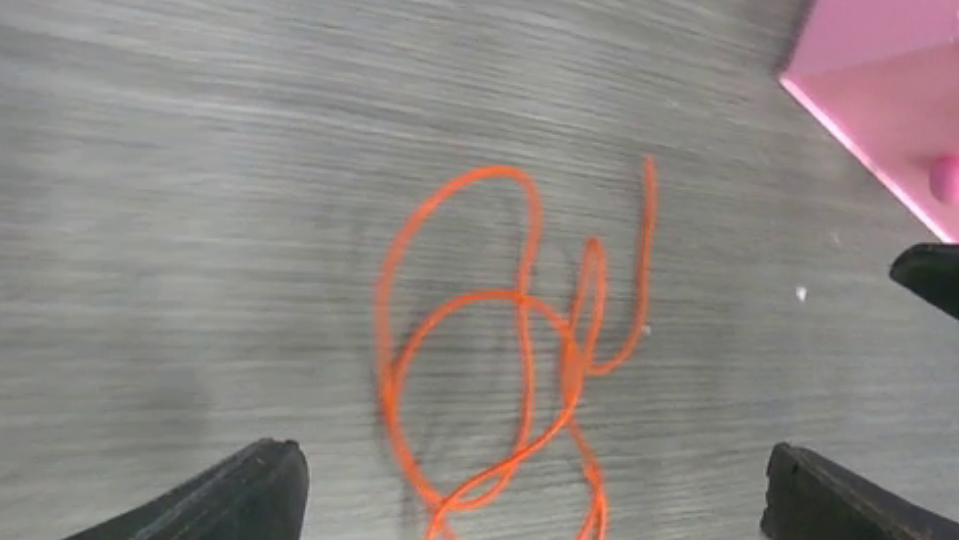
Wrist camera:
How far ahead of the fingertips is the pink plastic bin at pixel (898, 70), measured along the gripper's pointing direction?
roughly 16.4 centimetres

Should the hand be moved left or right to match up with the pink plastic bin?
right

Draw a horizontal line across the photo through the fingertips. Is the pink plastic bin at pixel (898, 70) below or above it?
above

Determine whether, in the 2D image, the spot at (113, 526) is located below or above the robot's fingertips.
below

